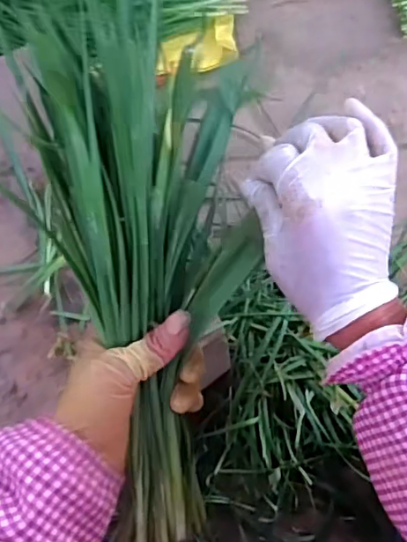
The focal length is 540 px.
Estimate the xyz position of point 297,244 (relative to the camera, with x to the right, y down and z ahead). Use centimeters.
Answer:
(5.4, -1.5, 29.9)

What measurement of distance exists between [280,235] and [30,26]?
0.756m

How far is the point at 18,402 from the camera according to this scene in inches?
20.71

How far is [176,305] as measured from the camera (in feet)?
1.201

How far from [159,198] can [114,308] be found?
7.4cm

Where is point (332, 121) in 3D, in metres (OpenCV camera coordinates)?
(0.078, -0.089, 0.316)

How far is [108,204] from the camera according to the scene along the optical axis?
0.340 meters

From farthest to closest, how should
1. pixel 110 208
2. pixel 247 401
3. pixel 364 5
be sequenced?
pixel 364 5
pixel 247 401
pixel 110 208

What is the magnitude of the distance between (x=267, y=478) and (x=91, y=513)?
37.3 centimetres

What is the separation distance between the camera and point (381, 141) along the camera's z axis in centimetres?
31.9

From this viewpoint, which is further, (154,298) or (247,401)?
(247,401)

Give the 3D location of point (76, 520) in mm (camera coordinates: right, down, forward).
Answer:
(-69, 141, 320)

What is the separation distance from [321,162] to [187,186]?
3.60 inches

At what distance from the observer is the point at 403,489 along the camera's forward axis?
30.5 centimetres

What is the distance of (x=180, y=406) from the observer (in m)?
0.357

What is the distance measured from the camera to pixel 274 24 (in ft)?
3.060

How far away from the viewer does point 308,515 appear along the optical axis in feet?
2.109

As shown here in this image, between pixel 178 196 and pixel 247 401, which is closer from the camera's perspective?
pixel 178 196

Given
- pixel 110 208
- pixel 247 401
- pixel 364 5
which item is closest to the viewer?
pixel 110 208

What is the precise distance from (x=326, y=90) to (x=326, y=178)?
2.102 feet

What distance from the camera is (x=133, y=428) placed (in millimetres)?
356

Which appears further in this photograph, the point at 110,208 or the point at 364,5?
the point at 364,5

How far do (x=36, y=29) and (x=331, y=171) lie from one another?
2.474ft
